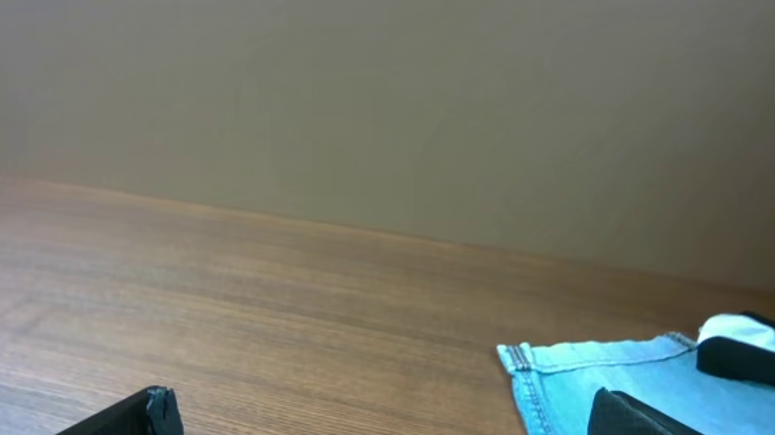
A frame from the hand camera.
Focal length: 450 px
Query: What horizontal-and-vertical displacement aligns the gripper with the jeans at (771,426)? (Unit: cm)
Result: Needs 29.4 cm right and 19.5 cm down to point at the jeans at (771,426).
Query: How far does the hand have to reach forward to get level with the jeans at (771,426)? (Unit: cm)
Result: 18.2 cm or so.
